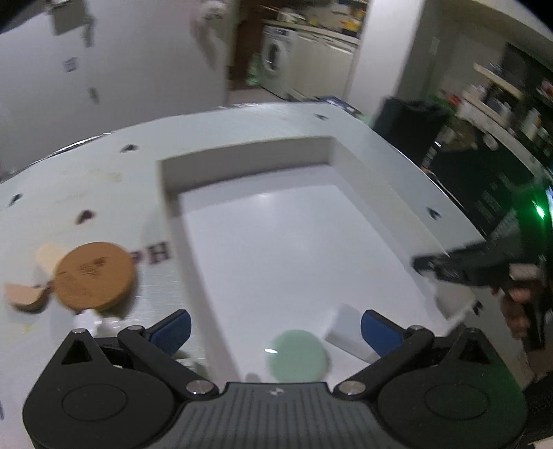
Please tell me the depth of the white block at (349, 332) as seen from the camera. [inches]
8.3 inches
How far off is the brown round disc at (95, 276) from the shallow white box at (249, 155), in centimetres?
25.2 centimetres
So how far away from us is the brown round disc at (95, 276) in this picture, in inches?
8.4 inches
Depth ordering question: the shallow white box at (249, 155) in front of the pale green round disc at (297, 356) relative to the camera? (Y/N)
N
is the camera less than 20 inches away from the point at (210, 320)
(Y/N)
Y
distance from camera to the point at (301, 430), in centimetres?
4.6 centimetres
